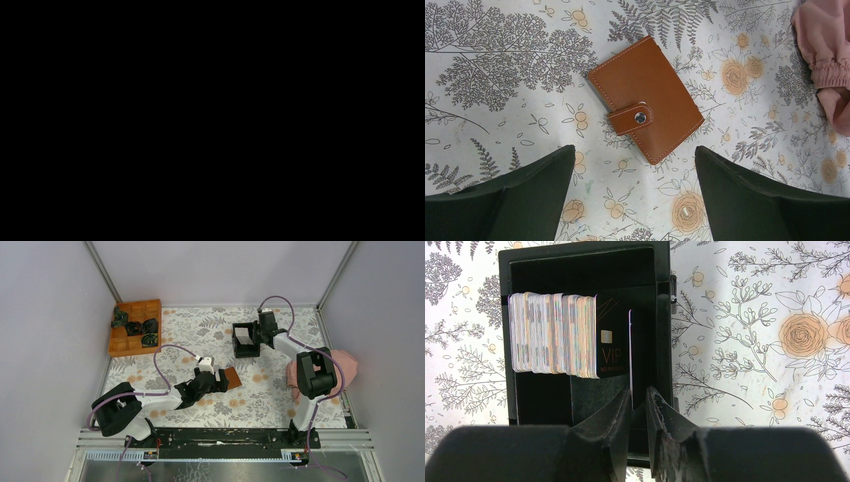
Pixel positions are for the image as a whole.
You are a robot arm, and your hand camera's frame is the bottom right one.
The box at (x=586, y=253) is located 97 mm from the end effector's fingertips.
